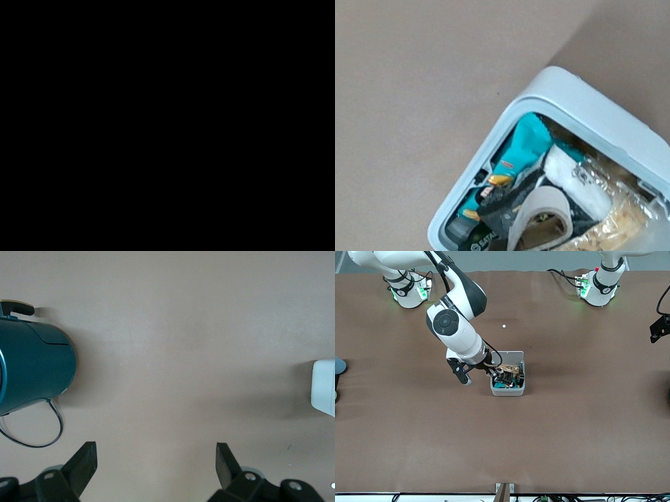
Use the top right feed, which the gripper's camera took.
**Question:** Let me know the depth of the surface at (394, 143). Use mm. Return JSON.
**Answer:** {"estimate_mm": 425}

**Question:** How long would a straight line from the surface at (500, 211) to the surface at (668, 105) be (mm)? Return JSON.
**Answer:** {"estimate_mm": 188}

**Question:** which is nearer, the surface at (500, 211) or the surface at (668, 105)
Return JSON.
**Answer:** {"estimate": "surface at (500, 211)"}

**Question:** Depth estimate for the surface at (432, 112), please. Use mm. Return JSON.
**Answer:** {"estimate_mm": 401}

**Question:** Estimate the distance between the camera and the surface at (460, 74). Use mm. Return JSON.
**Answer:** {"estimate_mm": 379}

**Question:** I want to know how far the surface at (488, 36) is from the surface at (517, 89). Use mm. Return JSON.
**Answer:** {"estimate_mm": 55}

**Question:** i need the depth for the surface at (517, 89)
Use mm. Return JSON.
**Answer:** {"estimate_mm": 371}

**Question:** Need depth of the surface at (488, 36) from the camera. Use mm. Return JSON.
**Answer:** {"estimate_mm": 360}

